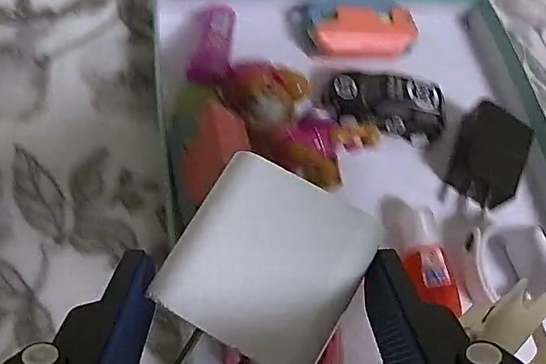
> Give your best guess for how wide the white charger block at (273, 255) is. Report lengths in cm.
4.0cm.
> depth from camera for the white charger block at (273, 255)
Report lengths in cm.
10.5cm.
